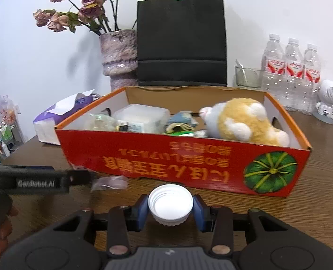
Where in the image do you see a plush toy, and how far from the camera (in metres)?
(245,122), 0.174 metres

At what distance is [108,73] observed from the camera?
0.53 meters

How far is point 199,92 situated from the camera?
0.37 metres

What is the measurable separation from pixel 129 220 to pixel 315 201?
225mm

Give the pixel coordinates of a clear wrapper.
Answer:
(110, 183)

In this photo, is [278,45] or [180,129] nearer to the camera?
[180,129]

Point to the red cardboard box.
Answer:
(170,157)

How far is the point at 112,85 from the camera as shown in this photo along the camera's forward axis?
56.7 cm

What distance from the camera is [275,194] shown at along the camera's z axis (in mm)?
166

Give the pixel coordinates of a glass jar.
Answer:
(247, 78)

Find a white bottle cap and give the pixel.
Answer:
(170, 202)

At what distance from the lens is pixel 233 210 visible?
0.16 meters

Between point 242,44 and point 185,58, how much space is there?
0.20m

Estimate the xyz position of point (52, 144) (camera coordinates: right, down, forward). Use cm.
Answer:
(-26.2, 1.5, 34.1)

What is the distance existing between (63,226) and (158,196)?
0.08 m

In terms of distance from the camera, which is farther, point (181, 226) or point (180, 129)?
point (180, 129)

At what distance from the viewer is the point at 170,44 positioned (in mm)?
438

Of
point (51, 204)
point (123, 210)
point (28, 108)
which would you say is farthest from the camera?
point (28, 108)

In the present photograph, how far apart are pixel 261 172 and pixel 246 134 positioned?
4.3 centimetres

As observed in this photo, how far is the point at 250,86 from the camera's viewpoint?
1.472 ft

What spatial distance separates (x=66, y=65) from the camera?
739 millimetres

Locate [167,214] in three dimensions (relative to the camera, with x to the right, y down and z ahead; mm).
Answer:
(0, 57, 115)
